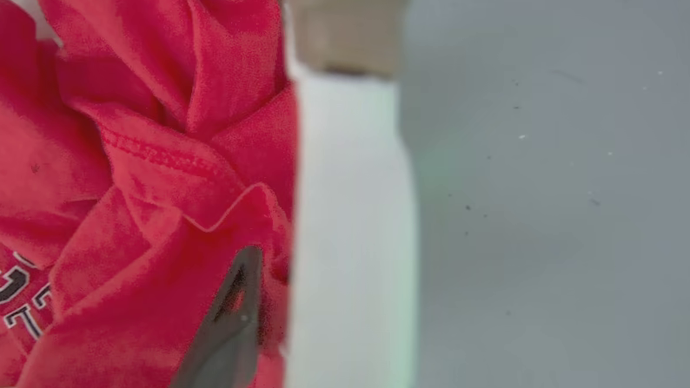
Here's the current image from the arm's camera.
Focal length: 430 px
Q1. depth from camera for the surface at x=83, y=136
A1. 0.14 m

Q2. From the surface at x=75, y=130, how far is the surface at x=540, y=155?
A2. 0.19 m

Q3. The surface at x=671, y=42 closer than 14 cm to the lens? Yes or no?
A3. no

